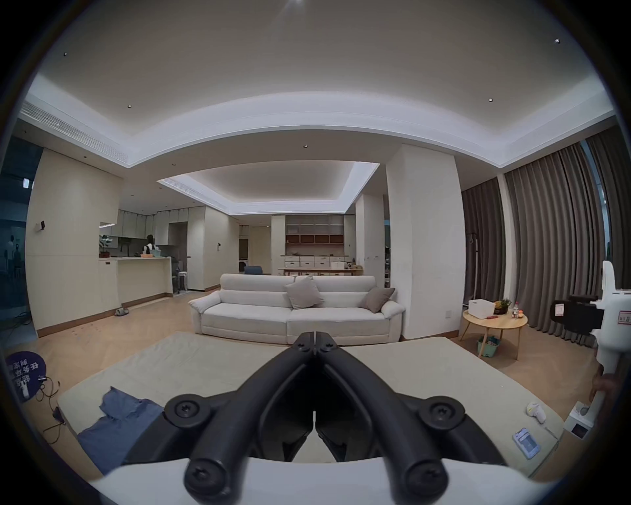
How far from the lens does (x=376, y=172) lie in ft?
9.027

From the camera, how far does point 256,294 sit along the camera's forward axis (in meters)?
2.550

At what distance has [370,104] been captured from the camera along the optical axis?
5.246 ft

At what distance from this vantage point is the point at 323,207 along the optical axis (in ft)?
17.839

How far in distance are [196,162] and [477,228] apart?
4969 mm

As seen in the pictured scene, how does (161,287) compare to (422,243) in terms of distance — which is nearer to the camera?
(422,243)

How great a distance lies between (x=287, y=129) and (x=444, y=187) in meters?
1.922

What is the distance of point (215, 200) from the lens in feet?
15.389

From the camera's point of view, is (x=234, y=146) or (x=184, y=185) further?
(x=184, y=185)

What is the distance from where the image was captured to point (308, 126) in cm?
168.0

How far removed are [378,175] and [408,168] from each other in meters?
1.088

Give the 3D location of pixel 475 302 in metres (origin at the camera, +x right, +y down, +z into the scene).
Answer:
(1.760, 0.542, 1.524)

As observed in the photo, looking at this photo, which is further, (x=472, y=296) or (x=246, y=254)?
(x=246, y=254)

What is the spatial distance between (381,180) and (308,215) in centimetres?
280.0

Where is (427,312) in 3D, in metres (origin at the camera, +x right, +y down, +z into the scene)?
(1.260, 0.677, 1.813)

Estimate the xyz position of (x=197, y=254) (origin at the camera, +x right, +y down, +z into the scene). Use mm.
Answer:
(-3304, 39, 4523)

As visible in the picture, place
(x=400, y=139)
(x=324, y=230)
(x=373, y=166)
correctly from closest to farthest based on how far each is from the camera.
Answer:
(x=400, y=139)
(x=373, y=166)
(x=324, y=230)

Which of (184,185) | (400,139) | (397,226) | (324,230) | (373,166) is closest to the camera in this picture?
(400,139)

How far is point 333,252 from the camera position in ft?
18.052

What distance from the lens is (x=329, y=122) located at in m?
1.682

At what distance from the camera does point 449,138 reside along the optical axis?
1712 mm

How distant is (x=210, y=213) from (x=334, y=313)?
4.633 m

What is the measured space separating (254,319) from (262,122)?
2.222 meters
